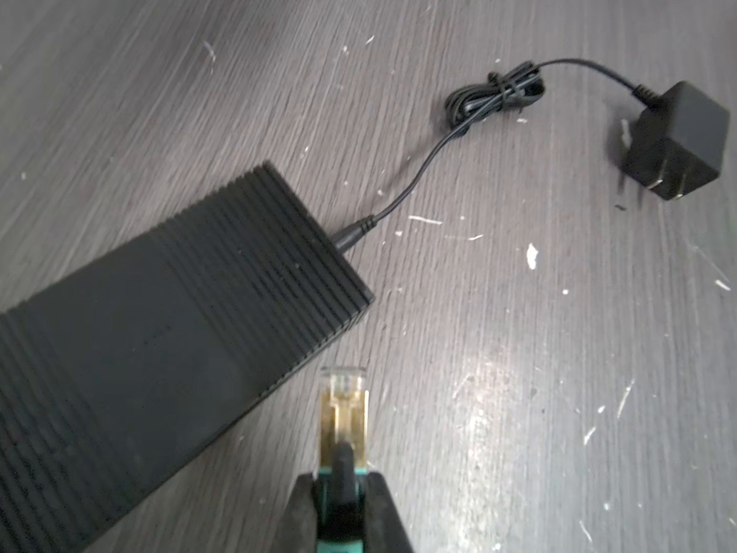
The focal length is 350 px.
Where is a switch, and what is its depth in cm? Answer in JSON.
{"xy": [108, 371], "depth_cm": 10.4}
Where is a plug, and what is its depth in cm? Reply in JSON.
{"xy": [344, 410], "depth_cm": 8.5}
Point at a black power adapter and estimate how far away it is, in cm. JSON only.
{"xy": [673, 143], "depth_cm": 18.1}
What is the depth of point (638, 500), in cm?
14.7
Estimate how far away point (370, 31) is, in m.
0.203
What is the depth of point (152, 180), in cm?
15.3
